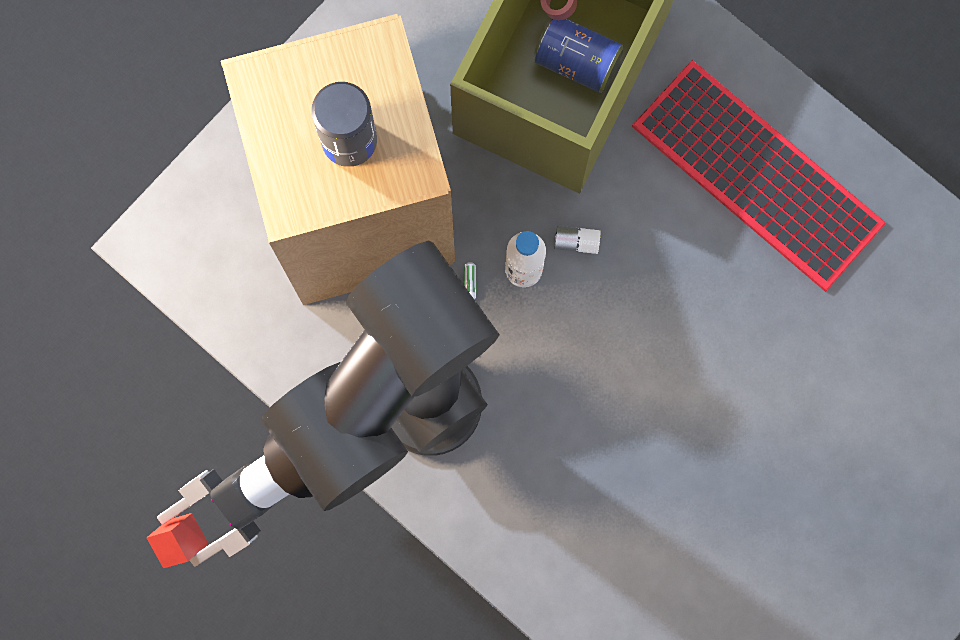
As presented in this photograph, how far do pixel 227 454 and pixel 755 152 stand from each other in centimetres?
128.9

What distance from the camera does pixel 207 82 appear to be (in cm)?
327.8

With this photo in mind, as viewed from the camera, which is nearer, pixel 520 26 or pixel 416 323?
pixel 416 323

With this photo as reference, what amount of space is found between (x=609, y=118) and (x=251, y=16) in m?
1.32

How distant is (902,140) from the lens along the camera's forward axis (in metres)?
3.26

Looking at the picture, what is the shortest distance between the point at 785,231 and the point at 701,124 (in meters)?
0.19

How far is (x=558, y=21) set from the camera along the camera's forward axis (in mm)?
2303

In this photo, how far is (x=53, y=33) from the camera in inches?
129.74

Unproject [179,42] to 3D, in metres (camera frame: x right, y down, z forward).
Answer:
(-0.599, -0.553, 3.292)

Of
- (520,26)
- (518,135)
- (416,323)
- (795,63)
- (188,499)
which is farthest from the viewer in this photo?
(795,63)

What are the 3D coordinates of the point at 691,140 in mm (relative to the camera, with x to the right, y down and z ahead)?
(298, -253, 2328)

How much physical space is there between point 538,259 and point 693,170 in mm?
293

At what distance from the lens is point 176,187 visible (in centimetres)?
233.3

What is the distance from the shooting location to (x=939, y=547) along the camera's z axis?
2243 mm

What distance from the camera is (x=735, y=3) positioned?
10.856ft

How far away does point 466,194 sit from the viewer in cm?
233.1

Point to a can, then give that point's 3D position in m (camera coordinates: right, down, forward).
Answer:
(344,123), at (-0.149, -0.217, 1.823)

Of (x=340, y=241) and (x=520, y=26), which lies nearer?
(x=340, y=241)

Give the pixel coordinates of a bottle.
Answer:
(525, 259)
